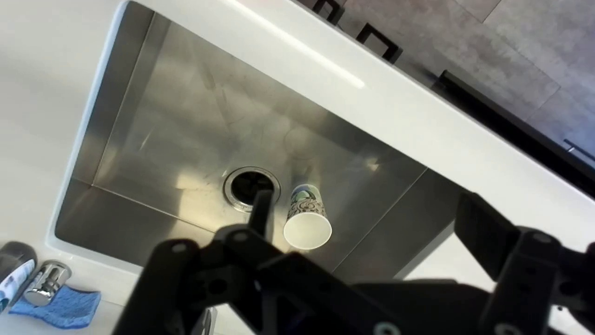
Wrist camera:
How far away from the viewer does the spot at (431, 107) sit? Reply in plain English.
Answer: Roughly 45 centimeters.
Camera distance of the spot at (64, 126)? Reply in plain English.
Answer: It's roughly 44 centimeters from the lens.
Tell me the distance from the camera to the spot at (278, 209). Reply in plain English.
Answer: 73 centimeters, roughly.
What distance separates the spot at (64, 126) from the spot at (431, 107)? Reply in plain English.
Answer: Roughly 48 centimeters in a straight line.
What's the camera's distance to the spot at (542, 222)? Reply in plain English.
Answer: I'd estimate 55 centimeters.
